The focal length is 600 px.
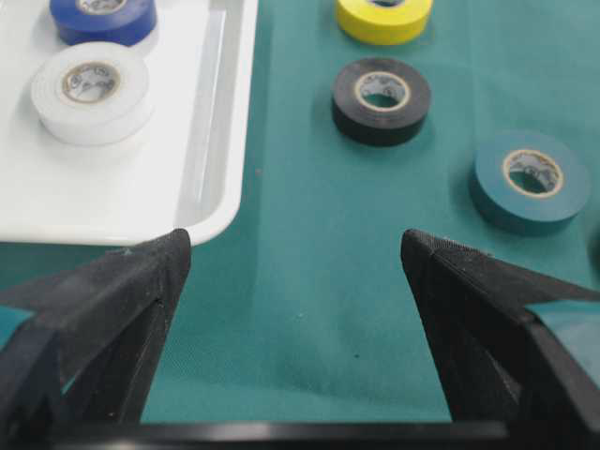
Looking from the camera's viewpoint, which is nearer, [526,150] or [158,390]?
[158,390]

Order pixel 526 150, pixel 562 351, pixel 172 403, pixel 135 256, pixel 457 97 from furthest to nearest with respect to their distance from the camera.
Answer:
pixel 457 97 → pixel 526 150 → pixel 172 403 → pixel 135 256 → pixel 562 351

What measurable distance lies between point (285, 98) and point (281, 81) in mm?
18

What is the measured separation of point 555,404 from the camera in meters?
0.09

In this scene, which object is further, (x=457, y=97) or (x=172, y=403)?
(x=457, y=97)

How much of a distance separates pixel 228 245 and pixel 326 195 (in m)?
0.07

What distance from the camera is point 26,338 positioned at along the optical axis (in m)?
0.09

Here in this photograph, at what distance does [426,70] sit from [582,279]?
0.19 metres

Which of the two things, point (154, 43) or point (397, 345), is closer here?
point (397, 345)

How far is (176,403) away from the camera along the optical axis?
303mm

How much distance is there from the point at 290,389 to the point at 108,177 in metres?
0.18

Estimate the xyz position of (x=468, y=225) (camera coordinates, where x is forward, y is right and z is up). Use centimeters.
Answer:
(37.3, 10.6, -0.1)

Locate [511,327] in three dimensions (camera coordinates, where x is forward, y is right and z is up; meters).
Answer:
(0.104, 0.037, -0.018)

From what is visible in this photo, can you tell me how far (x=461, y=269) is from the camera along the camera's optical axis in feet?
0.41

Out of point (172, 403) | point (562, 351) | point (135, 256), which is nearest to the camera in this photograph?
point (562, 351)

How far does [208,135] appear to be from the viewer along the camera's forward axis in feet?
1.33

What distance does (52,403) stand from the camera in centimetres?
8.9

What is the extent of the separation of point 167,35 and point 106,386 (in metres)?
0.38

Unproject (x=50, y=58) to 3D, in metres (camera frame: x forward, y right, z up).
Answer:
(0.438, -0.180, 0.121)

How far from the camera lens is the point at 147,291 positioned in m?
0.13

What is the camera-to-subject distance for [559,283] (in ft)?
0.38

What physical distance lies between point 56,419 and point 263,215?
0.28 metres

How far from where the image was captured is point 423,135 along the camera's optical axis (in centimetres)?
41.1
